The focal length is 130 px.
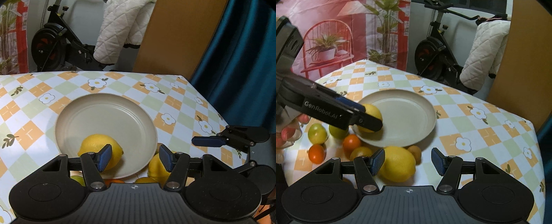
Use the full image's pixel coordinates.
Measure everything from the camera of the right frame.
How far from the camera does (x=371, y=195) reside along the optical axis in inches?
2.11

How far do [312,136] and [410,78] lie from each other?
39.0cm

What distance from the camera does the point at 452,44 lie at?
1.202 m

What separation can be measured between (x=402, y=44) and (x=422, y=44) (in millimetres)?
295

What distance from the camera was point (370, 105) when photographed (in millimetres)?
256

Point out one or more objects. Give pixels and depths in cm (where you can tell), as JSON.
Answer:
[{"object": "brownish orange", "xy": [360, 153]}, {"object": "cream plate", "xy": [414, 120], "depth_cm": 30.0}, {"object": "small brown fruit", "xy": [415, 151]}, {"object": "desk", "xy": [474, 131], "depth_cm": 29.3}]

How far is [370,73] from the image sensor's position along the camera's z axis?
1.652 ft

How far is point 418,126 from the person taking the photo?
28.8 cm

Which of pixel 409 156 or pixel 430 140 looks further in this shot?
pixel 430 140

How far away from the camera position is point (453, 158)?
0.320 ft

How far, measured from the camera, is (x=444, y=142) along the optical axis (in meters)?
0.267

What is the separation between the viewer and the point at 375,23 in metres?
0.788

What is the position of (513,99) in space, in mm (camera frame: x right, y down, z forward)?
(454, -91, 416)

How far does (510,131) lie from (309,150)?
1.685ft

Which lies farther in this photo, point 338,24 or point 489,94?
point 338,24

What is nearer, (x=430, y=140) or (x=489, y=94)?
(x=430, y=140)

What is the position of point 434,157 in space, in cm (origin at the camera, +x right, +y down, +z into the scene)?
(2.6, 3.6, 12.2)

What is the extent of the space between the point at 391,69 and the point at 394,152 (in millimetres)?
449
